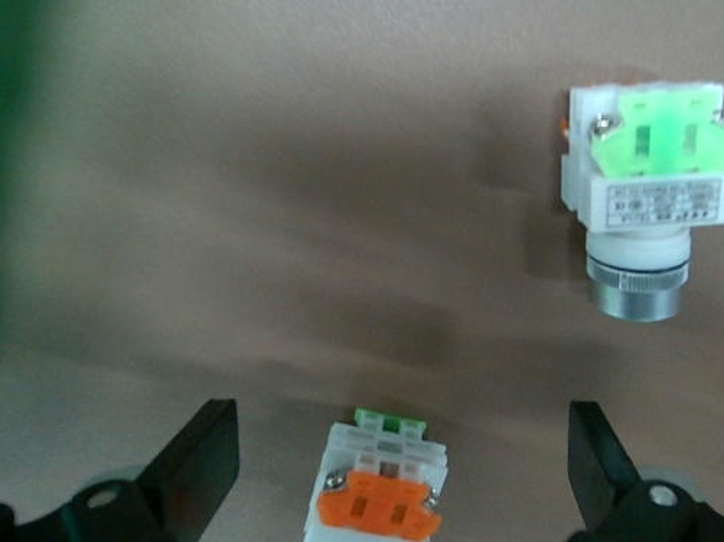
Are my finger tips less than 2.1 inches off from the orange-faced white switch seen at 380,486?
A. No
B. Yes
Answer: B. Yes
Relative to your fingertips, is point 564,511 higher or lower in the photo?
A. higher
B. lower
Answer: B. lower
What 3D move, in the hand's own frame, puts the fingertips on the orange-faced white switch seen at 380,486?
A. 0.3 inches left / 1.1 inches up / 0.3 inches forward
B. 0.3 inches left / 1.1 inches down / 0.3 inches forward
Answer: B. 0.3 inches left / 1.1 inches down / 0.3 inches forward
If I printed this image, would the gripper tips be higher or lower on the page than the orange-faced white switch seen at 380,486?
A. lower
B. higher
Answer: B. higher
